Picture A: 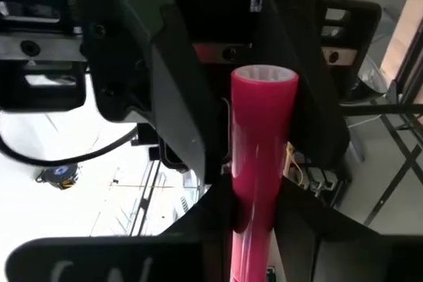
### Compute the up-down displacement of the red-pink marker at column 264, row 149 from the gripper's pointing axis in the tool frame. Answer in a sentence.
The up/down offset of the red-pink marker at column 264, row 149 from the tool axis, in the end effector's frame, is 28 millimeters up.

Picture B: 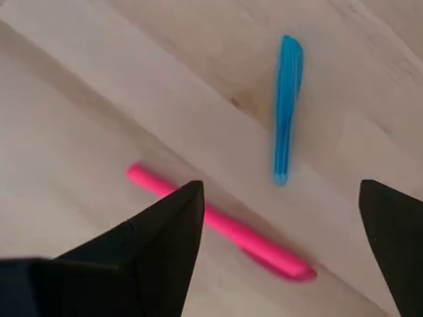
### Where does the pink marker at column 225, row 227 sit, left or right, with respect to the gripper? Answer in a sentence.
Measured against the claw, the pink marker at column 225, row 227 lies left.

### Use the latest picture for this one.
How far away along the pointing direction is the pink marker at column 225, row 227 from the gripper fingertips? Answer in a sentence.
Ignoring sideways offset, the pink marker at column 225, row 227 is ahead of the fingertips along the tool axis by 79 millimeters.

